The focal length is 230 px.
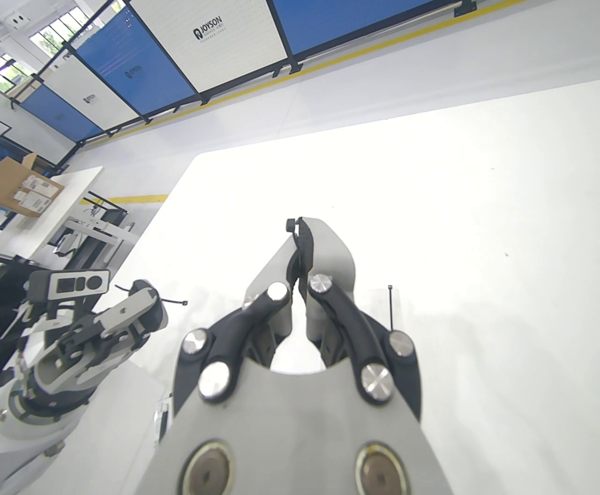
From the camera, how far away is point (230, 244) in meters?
0.444

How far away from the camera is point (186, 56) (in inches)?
83.84

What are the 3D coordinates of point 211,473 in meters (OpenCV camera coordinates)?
(-0.021, 0.052, 0.046)

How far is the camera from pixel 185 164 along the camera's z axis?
6.382ft

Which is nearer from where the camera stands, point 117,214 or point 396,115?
point 396,115

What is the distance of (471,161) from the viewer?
12.76 inches

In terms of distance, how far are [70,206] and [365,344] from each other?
1.549 meters

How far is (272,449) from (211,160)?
710 mm

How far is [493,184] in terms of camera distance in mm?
296

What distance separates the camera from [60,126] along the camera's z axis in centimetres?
301.8

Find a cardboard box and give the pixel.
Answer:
(13, 178)

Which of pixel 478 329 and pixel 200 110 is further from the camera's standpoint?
pixel 200 110

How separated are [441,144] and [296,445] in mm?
438

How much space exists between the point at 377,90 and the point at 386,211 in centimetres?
155.3

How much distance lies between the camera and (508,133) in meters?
0.320

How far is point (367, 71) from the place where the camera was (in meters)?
1.612

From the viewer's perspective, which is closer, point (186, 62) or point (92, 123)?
point (186, 62)

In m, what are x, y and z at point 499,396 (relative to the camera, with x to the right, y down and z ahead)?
(0.187, 0.153, 0.203)
